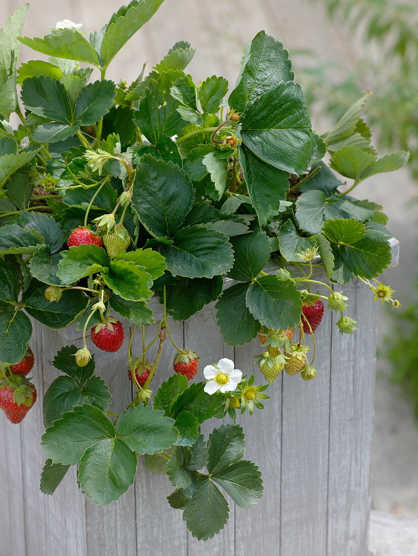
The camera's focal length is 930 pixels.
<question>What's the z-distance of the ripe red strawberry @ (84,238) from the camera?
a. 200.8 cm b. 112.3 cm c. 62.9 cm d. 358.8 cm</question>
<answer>c</answer>
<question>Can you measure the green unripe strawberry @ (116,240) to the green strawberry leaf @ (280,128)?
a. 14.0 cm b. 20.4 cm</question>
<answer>a</answer>
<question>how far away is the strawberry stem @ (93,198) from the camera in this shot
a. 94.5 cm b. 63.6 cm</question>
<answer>b</answer>
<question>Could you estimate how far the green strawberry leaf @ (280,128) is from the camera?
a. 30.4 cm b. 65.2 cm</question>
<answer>b</answer>
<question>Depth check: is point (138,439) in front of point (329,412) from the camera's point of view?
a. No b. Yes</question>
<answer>b</answer>
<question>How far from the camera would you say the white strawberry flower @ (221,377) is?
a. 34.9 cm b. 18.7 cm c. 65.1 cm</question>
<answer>c</answer>
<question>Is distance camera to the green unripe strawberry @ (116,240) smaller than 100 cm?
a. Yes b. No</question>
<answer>a</answer>
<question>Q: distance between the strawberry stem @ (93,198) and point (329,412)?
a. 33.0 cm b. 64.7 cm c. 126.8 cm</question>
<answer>a</answer>
